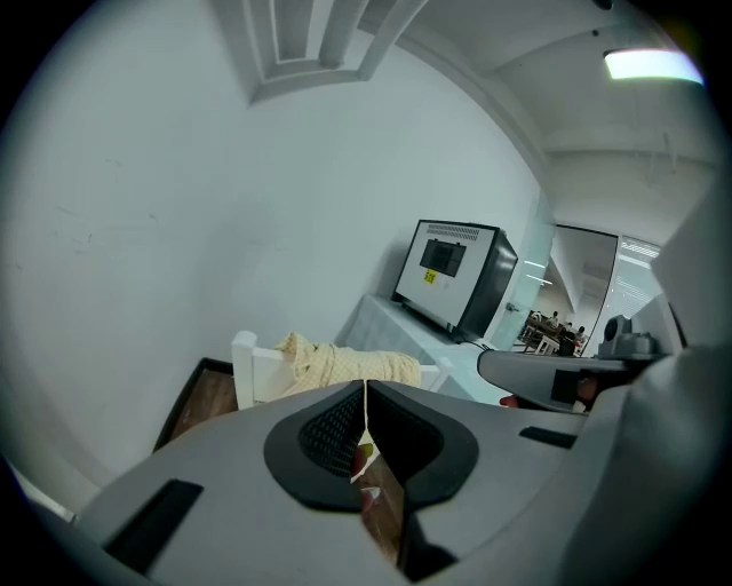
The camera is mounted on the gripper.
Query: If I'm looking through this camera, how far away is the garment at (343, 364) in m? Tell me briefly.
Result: I'd say 0.21 m.
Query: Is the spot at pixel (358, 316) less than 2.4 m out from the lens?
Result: yep
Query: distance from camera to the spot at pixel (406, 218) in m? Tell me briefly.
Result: It's about 0.97 m away.
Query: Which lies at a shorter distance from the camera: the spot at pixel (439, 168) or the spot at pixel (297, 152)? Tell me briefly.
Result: Closer: the spot at pixel (297, 152)
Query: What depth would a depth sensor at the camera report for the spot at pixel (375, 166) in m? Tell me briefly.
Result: Close to 0.81 m.
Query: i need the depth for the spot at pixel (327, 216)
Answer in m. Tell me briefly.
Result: About 0.83 m from the camera.
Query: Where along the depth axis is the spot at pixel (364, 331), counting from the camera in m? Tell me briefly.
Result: Approximately 0.93 m.
